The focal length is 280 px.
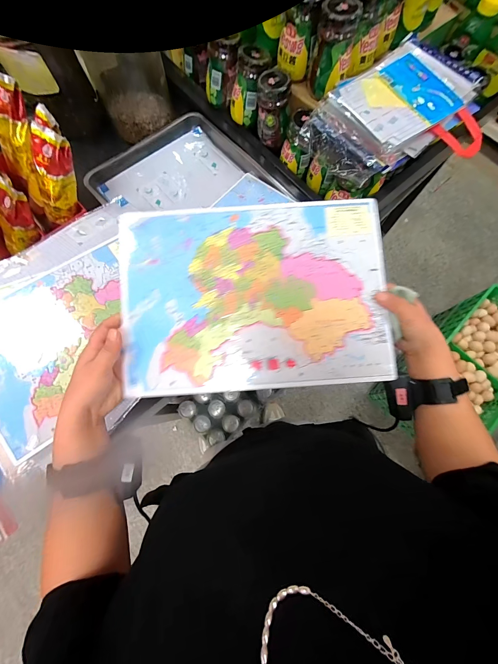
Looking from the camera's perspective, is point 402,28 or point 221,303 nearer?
point 221,303

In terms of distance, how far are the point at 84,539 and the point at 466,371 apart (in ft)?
4.31

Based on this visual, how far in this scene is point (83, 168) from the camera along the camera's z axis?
740mm

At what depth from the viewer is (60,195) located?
20.85 inches

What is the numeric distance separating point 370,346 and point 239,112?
699 millimetres

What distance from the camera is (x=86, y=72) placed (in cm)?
63.5

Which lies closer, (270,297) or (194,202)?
(270,297)

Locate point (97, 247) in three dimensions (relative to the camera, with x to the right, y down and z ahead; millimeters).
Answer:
(-295, -165, 537)

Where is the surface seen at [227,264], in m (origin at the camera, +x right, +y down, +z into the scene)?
(-0.030, -0.096, 0.394)

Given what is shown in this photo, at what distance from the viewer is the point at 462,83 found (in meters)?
0.61

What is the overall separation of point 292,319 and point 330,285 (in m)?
0.07

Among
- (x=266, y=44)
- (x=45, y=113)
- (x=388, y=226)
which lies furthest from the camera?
(x=388, y=226)

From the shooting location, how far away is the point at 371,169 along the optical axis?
1.912 feet

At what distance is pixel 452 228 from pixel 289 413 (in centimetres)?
145.4

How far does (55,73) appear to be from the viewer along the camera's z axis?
2.118 feet

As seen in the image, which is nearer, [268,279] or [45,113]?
[268,279]

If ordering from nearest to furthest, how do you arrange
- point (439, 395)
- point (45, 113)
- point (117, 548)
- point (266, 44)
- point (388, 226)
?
point (117, 548), point (439, 395), point (45, 113), point (266, 44), point (388, 226)

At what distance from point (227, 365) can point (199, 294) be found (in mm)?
109

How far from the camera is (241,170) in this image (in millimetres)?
762

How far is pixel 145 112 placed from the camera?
726 mm

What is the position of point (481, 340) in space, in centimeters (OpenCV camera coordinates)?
(94.3, 3.6, 111.9)

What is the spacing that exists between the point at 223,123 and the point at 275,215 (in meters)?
0.58

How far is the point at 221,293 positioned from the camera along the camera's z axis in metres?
0.39
